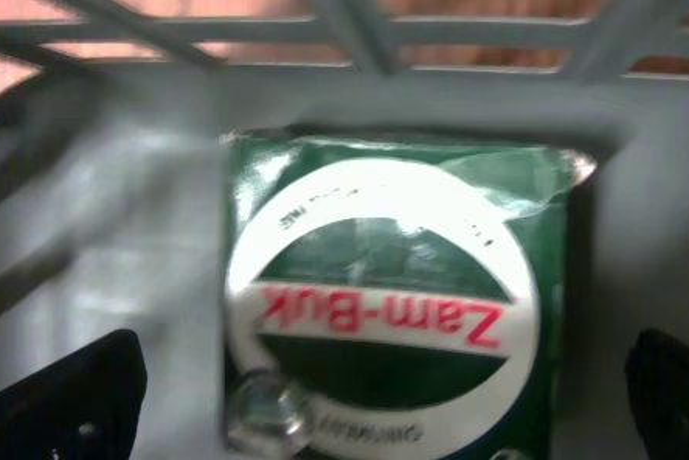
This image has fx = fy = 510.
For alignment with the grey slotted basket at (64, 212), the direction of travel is left.
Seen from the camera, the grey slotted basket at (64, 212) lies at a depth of 12.5 cm.
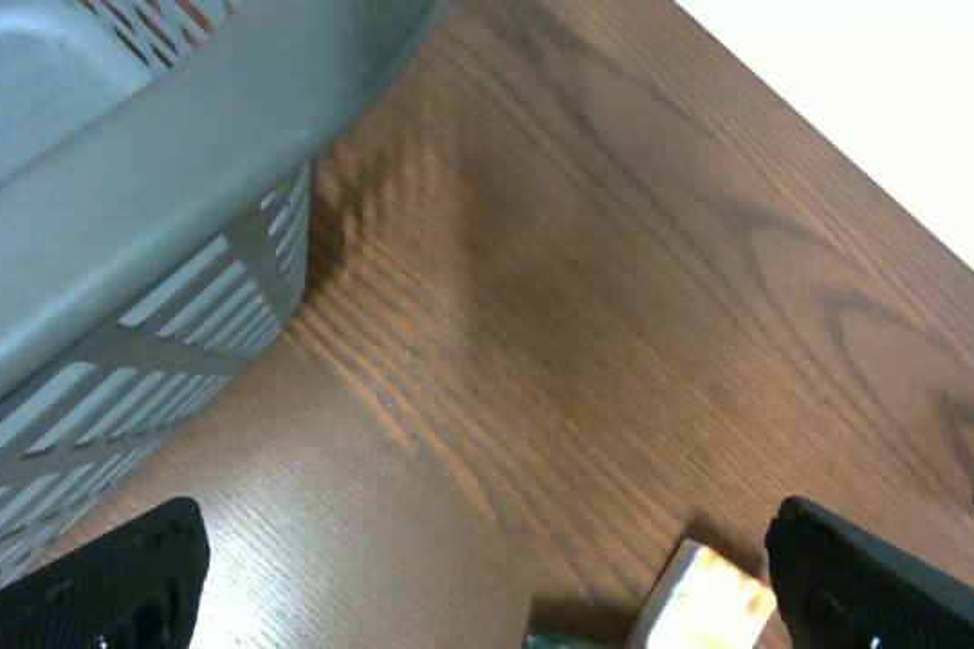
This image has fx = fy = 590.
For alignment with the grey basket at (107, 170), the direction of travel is left.
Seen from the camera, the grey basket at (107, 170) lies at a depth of 7.9 cm.
